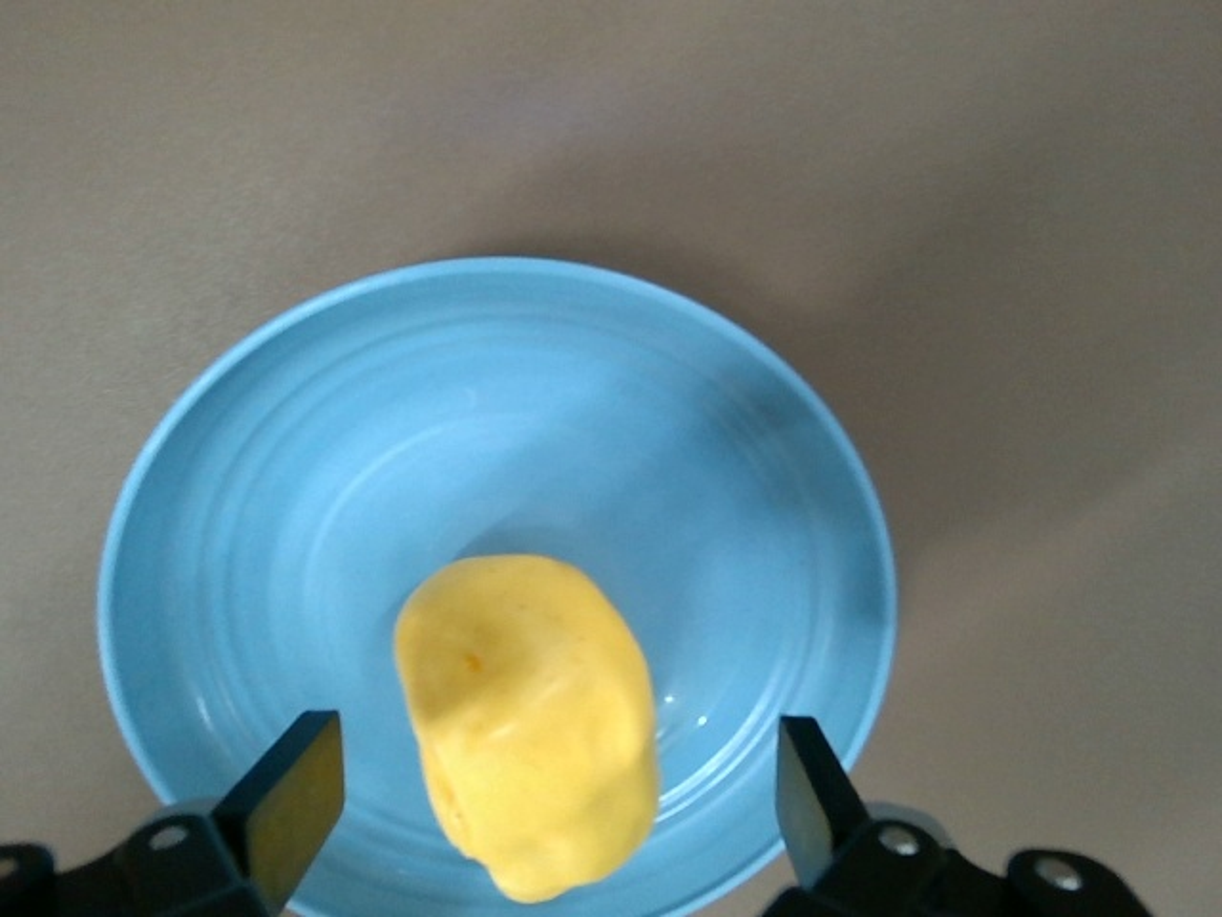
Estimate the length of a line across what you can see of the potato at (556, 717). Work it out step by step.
Physical size ≈ 5.8 cm
Opposite edges: (419, 751), (651, 694)
Apparent size = √((651 − 419)² + (751 − 694)²) = 239 px
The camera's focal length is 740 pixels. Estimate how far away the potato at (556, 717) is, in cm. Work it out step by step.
Depth = focal length × physical size / apparent size = 740 × 5.8 / 239 = 18.0 cm
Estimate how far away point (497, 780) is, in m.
0.172
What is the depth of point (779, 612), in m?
0.207
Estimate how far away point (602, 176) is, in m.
0.181
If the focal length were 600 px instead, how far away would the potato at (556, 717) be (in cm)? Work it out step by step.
Depth = focal length × physical size / apparent size = 600 × 5.8 / 239 = 14.6 cm
